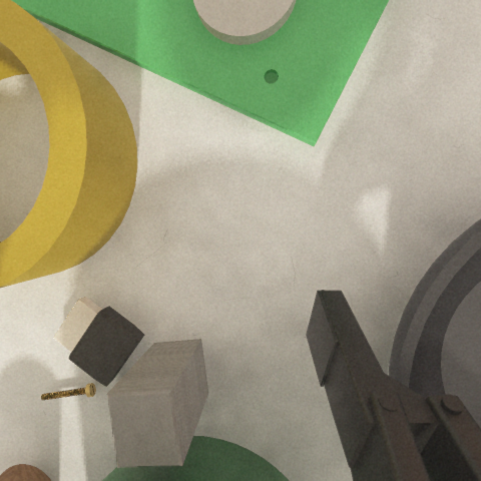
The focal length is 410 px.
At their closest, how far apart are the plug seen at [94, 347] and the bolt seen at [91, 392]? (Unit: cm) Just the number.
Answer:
0.6
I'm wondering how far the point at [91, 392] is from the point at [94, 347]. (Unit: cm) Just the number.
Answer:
2.3
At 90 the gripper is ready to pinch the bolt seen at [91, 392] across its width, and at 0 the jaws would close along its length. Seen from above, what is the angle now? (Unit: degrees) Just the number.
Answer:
14
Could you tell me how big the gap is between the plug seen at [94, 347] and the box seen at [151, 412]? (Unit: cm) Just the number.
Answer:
0.5
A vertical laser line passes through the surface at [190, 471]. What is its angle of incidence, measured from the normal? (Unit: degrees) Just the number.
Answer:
79
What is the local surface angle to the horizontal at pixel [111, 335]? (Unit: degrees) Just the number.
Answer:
0
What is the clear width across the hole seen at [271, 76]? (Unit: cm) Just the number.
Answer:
0.5
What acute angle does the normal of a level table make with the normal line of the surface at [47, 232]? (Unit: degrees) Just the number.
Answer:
0
